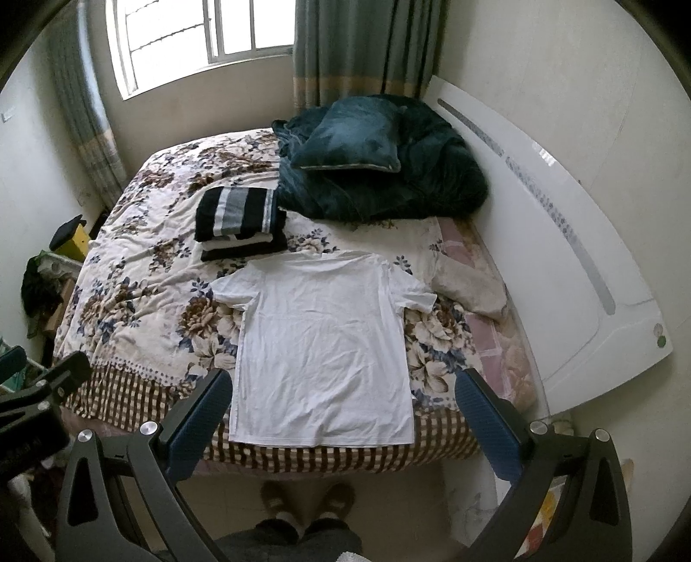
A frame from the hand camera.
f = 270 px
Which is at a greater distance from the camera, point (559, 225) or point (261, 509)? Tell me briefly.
For point (559, 225) versus point (261, 509), the deeper object is point (261, 509).

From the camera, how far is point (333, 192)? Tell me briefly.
Along the camera's viewing axis, point (333, 192) is 86.6 cm out.

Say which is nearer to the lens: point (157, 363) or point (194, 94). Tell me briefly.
Of the two, point (157, 363) and point (194, 94), the one nearest the camera is point (157, 363).

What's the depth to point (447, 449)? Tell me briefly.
Point (447, 449) is at a depth of 57.4 cm.

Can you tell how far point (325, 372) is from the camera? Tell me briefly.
From the lens, point (325, 372) is about 64.7 cm away.

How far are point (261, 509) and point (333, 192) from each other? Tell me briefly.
A straight line from point (261, 509) to point (333, 192) would be 124.6 cm long.

